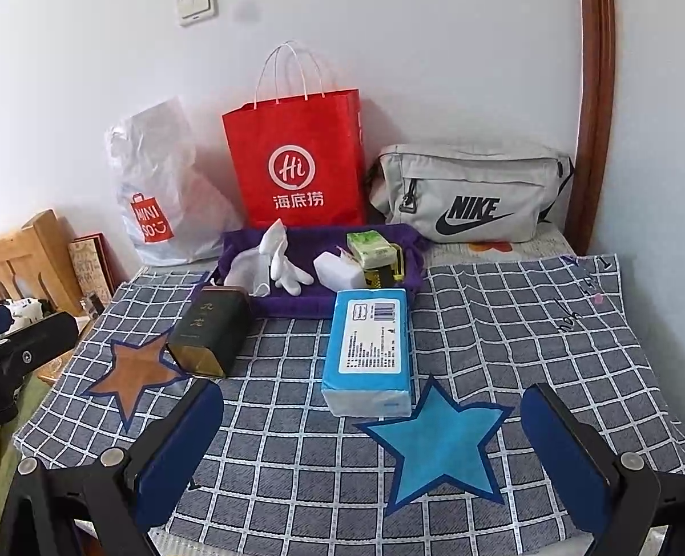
Estimate depth: point (x=536, y=305). In mm, please. A rough figure will do. Leave out the unit.
Answer:
468
Find the distance between the tin at (x=209, y=331) and the camera. In mm, please. A rough figure will do. Leave out the unit.
Answer:
420
Which one is more distant from the lens: the tray at (x=274, y=303) or the blue tissue pack at (x=370, y=351)?
Answer:
tray
Give me the range from the camera to the blue star at (x=440, y=448). In mm, please. A rough figure will do. Leave out the unit.
Answer:
318
